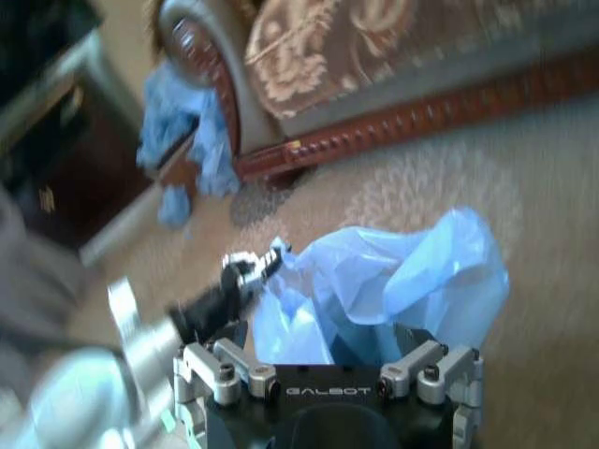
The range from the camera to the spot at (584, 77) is 61 centimetres.
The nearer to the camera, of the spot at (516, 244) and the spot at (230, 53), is the spot at (516, 244).
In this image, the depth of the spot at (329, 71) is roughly 72 centimetres.
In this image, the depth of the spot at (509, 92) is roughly 67 centimetres.
